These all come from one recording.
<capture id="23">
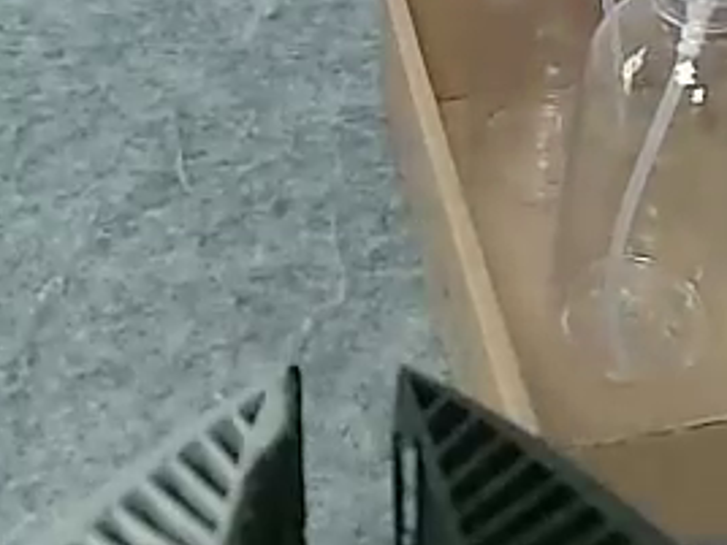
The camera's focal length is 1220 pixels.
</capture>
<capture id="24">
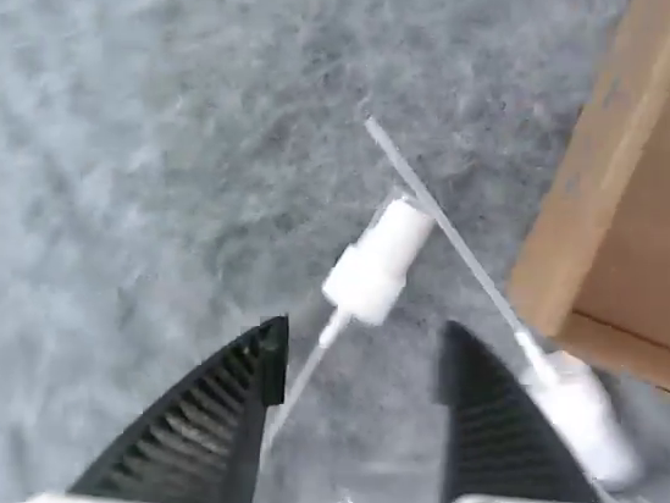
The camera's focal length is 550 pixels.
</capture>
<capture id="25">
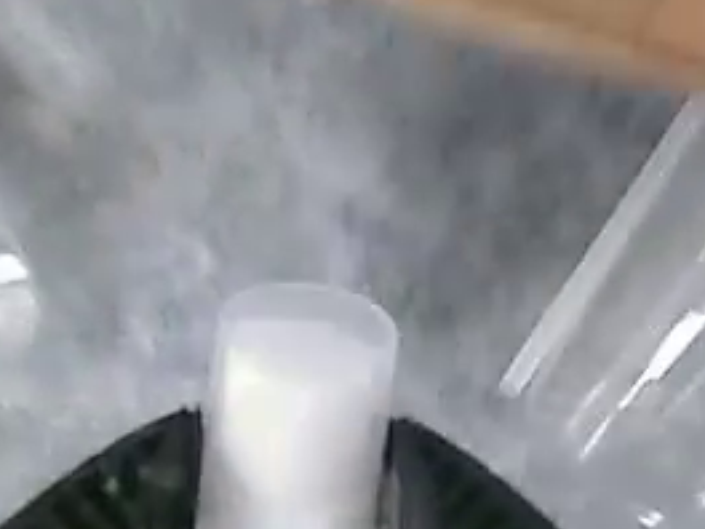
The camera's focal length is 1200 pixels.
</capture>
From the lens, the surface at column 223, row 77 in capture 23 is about 14.8 inches away.
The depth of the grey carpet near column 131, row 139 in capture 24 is 8.0 inches.
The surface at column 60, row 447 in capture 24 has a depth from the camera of 9.0 inches.
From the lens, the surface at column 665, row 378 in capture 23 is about 11.4 inches away.
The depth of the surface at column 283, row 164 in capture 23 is 13.8 inches.
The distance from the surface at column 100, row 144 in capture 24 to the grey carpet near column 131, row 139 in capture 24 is 0.5 inches.
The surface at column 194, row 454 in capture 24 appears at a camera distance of 3.6 inches.
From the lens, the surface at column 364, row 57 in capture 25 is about 6.2 inches away.
